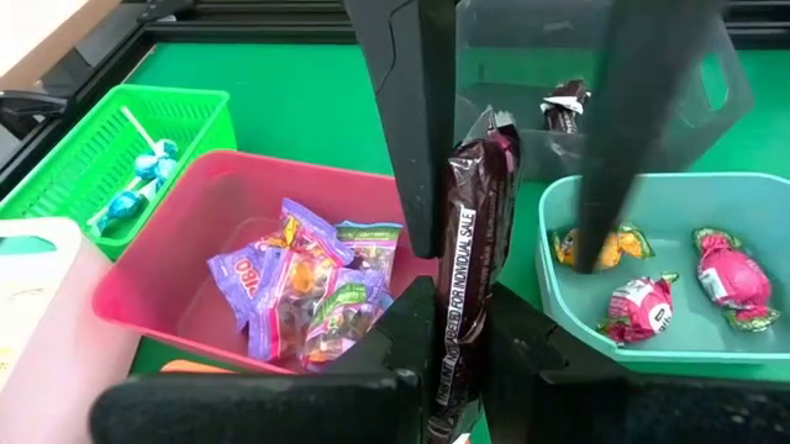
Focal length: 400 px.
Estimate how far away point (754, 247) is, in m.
0.250
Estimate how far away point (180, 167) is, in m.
0.279
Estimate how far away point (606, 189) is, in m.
0.074
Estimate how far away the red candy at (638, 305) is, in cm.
22.6
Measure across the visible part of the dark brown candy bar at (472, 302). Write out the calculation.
Real size ≈ 5.9 cm
Endpoints: (466, 408), (483, 138)
Apparent size = √((483 - 466)² + (408 - 138)²) = 271 px
